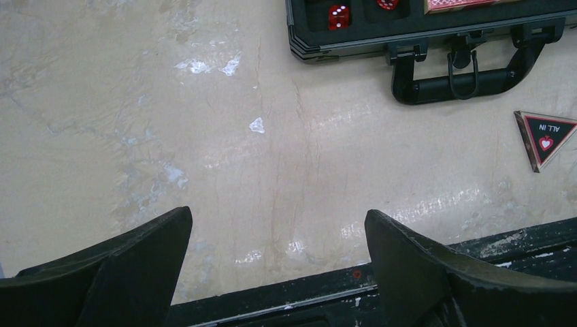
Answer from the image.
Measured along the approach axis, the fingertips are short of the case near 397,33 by 18.1cm.
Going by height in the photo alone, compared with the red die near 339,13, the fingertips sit lower.
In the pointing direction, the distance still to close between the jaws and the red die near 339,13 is 20.0cm.
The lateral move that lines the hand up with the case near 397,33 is 10.2cm to the right.
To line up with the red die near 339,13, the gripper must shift right.
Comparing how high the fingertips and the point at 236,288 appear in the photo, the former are higher.
